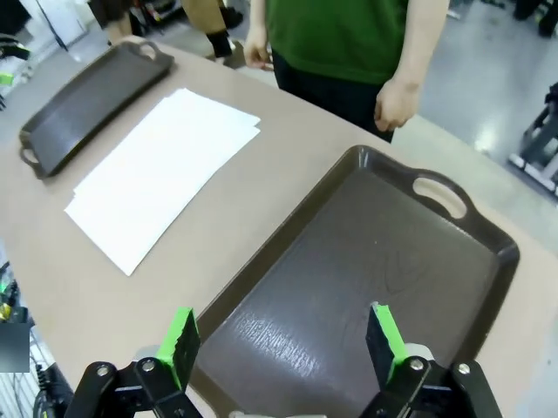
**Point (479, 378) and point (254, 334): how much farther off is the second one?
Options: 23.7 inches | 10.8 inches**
10.8 inches

